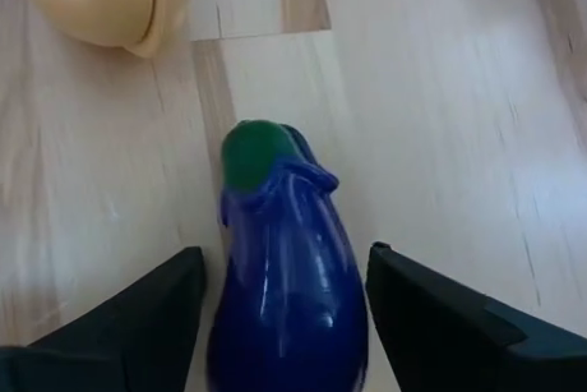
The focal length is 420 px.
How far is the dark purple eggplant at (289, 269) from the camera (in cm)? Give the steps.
Physical size ≈ 2.8 cm
Edge pixels: (227, 269), (357, 269)
Apparent size = 357 - 227 = 130 px
Distance from the camera = focal length × physical size / apparent size = 420 × 2.8 / 130 = 9.0 cm
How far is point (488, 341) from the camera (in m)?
0.06
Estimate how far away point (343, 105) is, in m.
0.12
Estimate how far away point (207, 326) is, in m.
0.11
